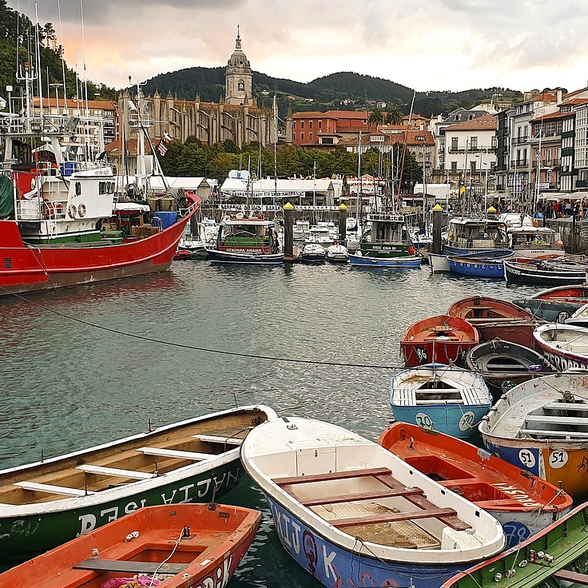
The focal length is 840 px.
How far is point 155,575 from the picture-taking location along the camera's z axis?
9812 millimetres

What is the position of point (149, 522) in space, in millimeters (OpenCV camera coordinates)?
(-1893, 3007, 11219)

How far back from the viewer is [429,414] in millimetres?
16648

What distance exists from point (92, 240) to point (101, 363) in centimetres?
2152

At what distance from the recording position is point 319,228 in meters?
73.2

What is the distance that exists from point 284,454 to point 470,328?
12.3 m

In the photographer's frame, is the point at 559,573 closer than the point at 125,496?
Yes

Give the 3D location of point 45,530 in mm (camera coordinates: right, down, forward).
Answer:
(-3328, 3167, 11492)

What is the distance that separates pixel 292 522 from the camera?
36.3 ft

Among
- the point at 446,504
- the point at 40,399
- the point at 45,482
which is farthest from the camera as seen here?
the point at 40,399

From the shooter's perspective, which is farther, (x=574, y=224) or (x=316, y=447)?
(x=574, y=224)

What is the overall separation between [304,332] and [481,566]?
79.2 ft

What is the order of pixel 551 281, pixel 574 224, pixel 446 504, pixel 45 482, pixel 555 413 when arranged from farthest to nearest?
pixel 574 224 → pixel 551 281 → pixel 555 413 → pixel 45 482 → pixel 446 504

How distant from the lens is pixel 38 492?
41.5 feet

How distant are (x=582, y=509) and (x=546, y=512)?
1.52ft

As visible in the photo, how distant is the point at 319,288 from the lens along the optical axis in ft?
156

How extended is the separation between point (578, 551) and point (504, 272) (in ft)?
136

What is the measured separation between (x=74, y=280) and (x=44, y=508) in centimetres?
3395

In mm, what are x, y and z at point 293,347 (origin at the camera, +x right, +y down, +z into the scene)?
(-1, 1905, 30168)

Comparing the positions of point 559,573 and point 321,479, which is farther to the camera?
point 321,479

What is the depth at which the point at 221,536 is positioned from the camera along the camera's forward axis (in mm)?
10925

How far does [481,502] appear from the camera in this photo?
11.5 metres

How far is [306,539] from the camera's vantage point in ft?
35.4
